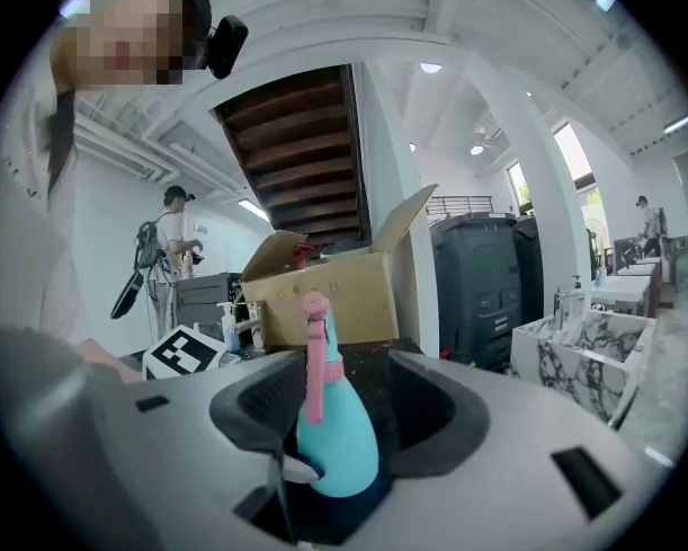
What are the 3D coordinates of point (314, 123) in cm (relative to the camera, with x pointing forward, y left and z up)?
(123.6, 27.5, 140.3)

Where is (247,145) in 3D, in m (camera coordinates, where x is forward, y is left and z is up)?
(1.344, 1.002, 1.323)

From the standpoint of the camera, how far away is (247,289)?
556 millimetres

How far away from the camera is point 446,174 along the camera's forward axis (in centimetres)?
470.5

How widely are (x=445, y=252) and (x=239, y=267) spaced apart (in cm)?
353.7

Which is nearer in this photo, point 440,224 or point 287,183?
point 440,224

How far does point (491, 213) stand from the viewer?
67.9cm

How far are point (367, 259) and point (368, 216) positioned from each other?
2.12 m

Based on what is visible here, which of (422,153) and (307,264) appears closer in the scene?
(307,264)

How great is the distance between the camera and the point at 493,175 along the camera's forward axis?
4.47m

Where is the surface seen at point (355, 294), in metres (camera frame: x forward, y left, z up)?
(0.500, -0.033, -0.057)

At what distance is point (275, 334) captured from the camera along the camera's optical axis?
56.1cm

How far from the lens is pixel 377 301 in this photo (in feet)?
1.64

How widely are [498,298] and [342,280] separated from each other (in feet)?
2.84

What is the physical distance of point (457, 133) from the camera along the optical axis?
3664 mm

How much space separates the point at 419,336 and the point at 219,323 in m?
1.04

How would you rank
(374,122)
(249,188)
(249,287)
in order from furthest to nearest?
(249,188) → (374,122) → (249,287)

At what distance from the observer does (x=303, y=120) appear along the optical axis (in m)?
1.20

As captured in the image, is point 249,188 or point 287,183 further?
point 249,188

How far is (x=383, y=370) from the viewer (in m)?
0.35

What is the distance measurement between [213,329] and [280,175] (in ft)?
5.50

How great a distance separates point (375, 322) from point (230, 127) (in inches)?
82.74

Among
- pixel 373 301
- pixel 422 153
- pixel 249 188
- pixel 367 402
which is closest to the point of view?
pixel 367 402
